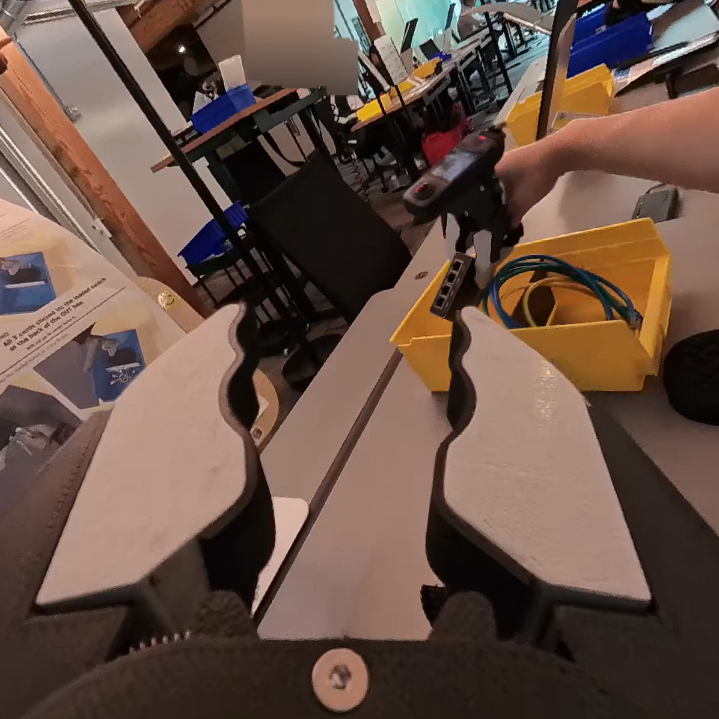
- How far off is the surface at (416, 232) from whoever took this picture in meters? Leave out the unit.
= 3.52
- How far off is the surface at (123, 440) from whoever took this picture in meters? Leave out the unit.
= 0.08
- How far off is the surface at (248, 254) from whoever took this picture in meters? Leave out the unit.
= 2.18
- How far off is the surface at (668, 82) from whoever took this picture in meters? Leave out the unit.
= 1.33
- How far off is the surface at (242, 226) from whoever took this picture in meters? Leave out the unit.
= 2.59
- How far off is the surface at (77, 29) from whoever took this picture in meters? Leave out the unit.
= 4.81
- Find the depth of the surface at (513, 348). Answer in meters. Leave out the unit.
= 0.11
